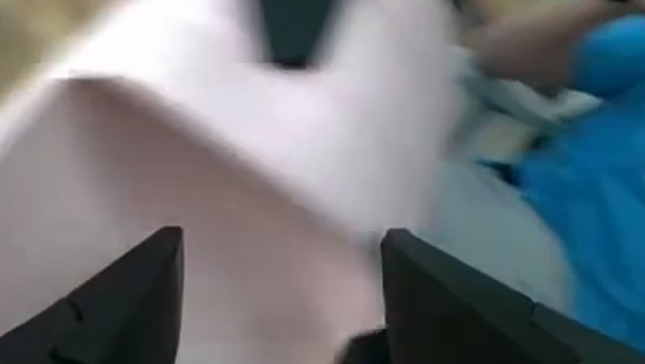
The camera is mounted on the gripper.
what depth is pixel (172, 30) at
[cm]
11.2 cm.
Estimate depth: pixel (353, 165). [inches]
4.5 in.
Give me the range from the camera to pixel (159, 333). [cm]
8.4 cm.
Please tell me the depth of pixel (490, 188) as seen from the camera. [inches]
31.2 in.
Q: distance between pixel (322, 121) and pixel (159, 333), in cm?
5.1 cm.
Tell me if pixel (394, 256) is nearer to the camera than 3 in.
No.
